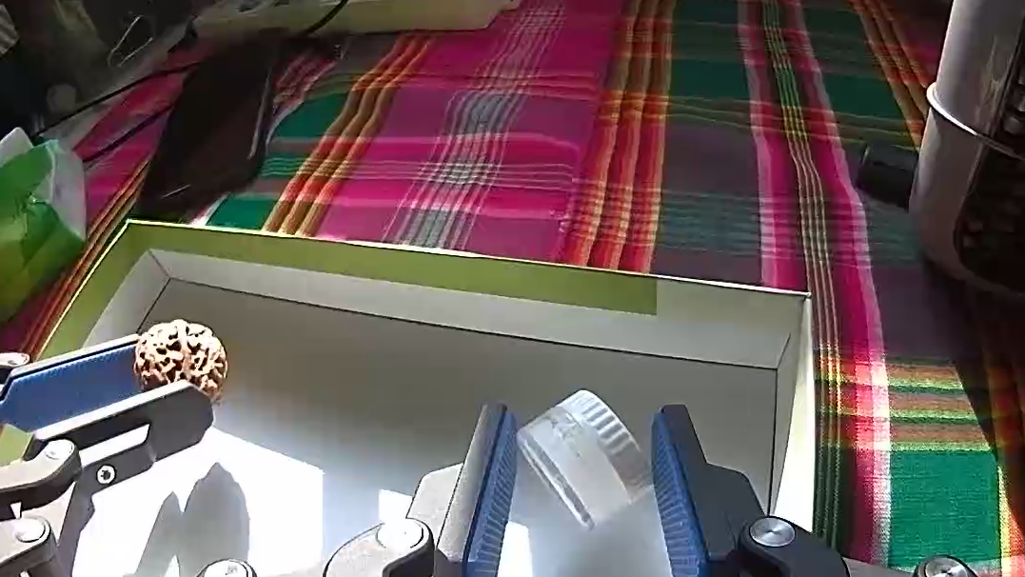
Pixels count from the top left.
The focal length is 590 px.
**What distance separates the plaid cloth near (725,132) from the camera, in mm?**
232 millimetres

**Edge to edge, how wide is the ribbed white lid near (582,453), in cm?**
2.6 centimetres

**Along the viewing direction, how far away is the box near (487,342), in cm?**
17.3 centimetres

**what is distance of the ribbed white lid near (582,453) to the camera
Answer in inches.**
4.4 inches

